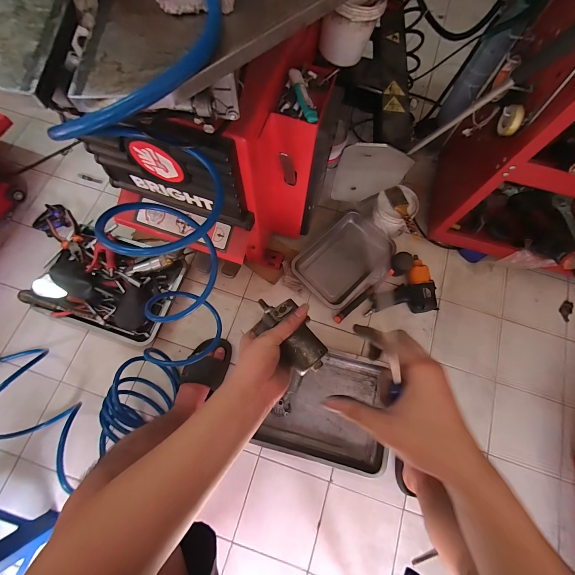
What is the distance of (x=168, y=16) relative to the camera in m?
0.25

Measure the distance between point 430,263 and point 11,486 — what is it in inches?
53.65

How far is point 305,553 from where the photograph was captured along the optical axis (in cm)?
72.3

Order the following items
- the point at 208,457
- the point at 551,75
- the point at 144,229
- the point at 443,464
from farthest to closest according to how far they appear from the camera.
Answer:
the point at 144,229
the point at 551,75
the point at 208,457
the point at 443,464

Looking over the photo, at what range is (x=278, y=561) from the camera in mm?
723

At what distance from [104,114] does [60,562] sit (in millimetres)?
352

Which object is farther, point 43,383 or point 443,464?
point 43,383

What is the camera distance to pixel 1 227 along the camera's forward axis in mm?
956

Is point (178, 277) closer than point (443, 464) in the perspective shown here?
No

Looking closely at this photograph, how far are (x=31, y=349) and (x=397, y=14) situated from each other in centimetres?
137.8

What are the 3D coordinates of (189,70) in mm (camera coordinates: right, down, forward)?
(-81, -180, 235)

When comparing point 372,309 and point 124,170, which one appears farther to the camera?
point 372,309

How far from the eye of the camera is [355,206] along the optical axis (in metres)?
1.00

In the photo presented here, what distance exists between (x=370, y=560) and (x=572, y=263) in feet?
3.07

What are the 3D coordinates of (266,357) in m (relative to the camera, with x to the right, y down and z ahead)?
(-0.024, 0.080, 0.324)

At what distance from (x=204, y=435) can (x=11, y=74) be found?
0.35 metres

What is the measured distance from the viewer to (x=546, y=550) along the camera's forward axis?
0.22 metres

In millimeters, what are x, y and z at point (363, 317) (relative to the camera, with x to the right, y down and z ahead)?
(240, 93, 897)

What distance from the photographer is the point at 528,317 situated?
915 mm

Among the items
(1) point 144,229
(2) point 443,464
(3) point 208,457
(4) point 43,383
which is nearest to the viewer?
(2) point 443,464

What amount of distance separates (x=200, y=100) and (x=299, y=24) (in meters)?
0.14

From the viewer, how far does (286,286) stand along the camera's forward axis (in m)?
0.91

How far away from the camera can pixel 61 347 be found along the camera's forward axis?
84.1cm
